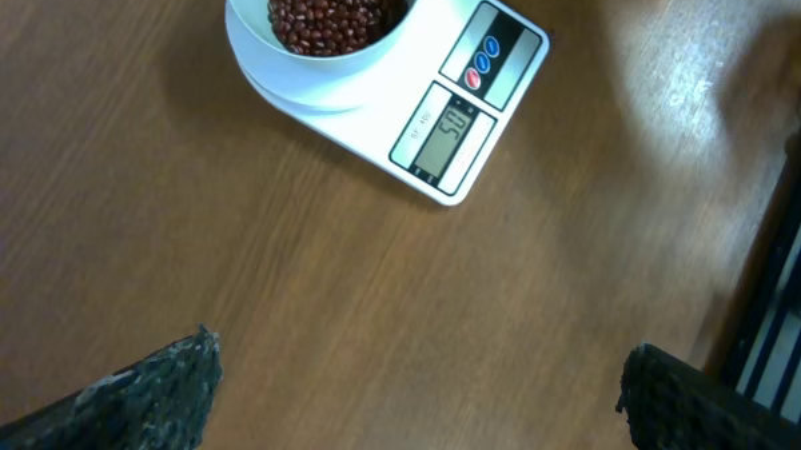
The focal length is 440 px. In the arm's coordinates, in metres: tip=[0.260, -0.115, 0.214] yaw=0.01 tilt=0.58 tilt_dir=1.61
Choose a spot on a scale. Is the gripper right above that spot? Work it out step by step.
Scale: at (417, 111)
Spot straight below the gripper: (430, 295)
Error right in the picture ≈ -0.011 m
Error up in the picture ≈ 0.132 m
Picture right, in the arm's axes = (cos(yaw), sin(yaw)) = (cos(0.01), sin(0.01)) = (1.000, 0.010)
Picture up, in the arm's axes = (-sin(yaw), cos(yaw)) = (-0.010, 1.000)
Move = error right · picture right + error up · picture up = -0.011 · (1.000, 0.010) + 0.132 · (-0.010, 1.000) = (-0.012, 0.132) m
Target = tip + move = (0.260, -0.115) + (-0.012, 0.132) = (0.248, 0.017) m
Length of the move = √((-0.012)² + 0.132²) = 0.133 m
Lined up (within 0.02 m)? 0.133 ≥ 0.02, so no
